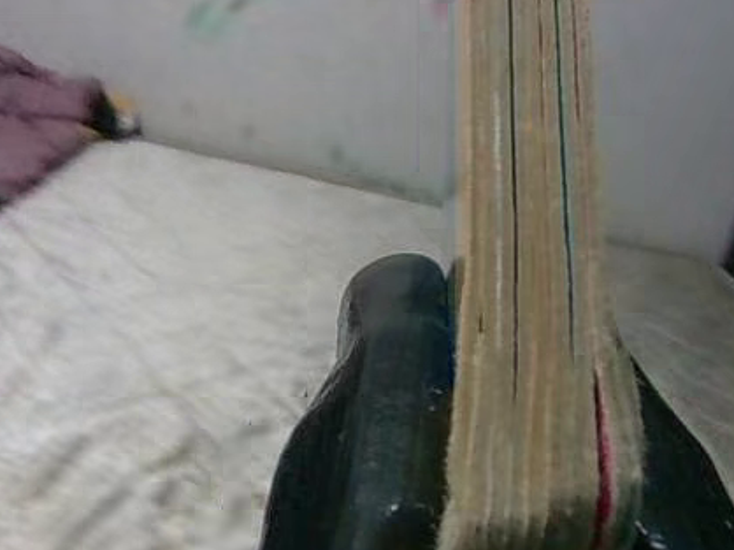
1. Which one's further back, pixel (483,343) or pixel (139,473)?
pixel (139,473)
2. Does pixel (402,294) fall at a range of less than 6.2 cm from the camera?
No
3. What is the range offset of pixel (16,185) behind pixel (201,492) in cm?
47.5
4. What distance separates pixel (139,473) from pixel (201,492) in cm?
5.7
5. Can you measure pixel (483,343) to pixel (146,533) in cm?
59.0
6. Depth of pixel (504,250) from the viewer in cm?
6.4
